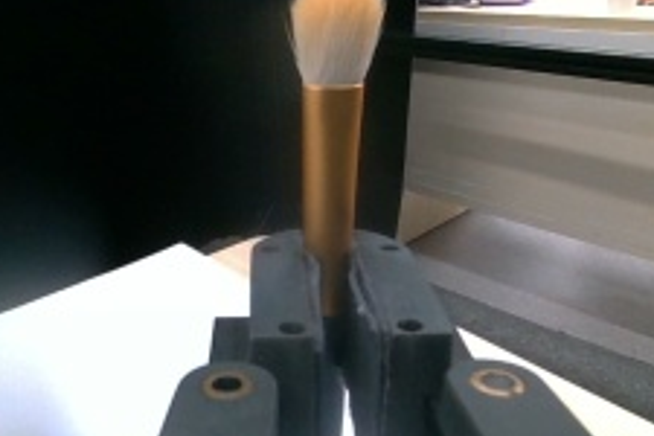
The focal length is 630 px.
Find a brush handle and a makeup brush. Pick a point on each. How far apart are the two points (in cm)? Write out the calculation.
Brush handle: pixel (332, 106), depth ~ 8.7 cm
Makeup brush: pixel (341, 1), depth ~ 8.3 cm
Difference in the image plane ~ 1.3 cm
Depth difference = 8.7 - 8.3 = 0.4 cm
Total distance = sqrt(difference in the image plane**2 + depth difference**2) = sqrt(1.3**2 + 0.4**2) = 1.4 cm
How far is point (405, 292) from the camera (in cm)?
8.5
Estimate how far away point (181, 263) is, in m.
0.59
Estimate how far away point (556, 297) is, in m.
1.65
